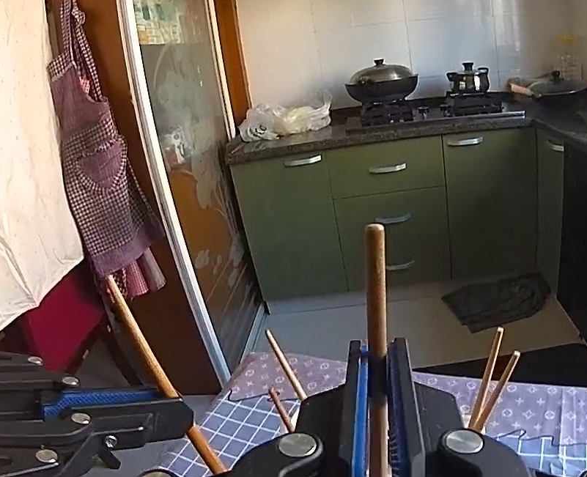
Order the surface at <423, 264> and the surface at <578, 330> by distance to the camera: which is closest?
The surface at <578, 330>
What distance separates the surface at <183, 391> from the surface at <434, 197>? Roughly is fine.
1.3 metres
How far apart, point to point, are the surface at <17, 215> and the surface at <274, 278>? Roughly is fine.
1.2 metres
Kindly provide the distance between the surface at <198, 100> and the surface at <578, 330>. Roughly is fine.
1.7 metres
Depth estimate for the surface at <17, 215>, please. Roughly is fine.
1.0 metres
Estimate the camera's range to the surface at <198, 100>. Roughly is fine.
1.7 metres
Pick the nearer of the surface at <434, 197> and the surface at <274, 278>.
The surface at <434, 197>
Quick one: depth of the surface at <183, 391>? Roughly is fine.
1.7 metres
